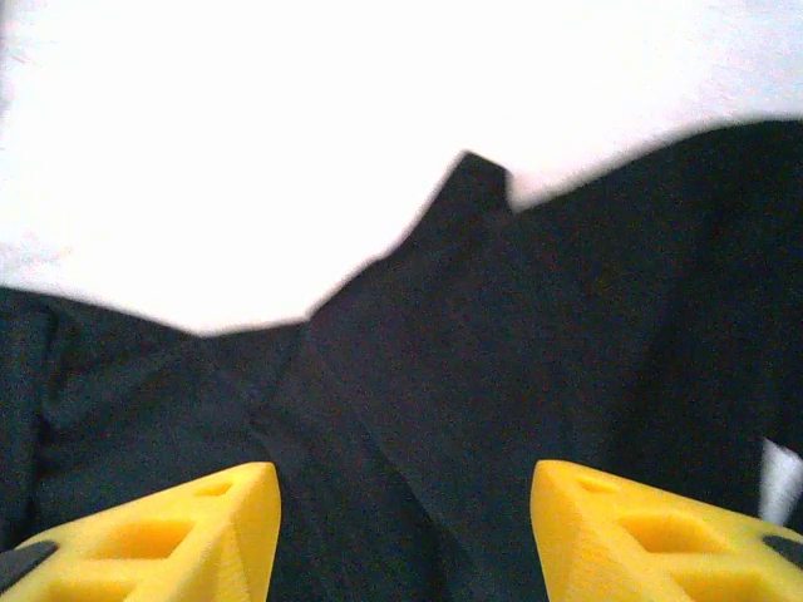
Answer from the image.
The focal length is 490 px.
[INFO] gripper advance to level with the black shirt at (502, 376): 9.8 centimeters
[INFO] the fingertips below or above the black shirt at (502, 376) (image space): Below
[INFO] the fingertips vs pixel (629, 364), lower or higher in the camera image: Lower
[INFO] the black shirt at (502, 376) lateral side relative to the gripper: Right
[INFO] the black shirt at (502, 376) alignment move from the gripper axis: Right 4.1 centimeters, down 4.3 centimeters
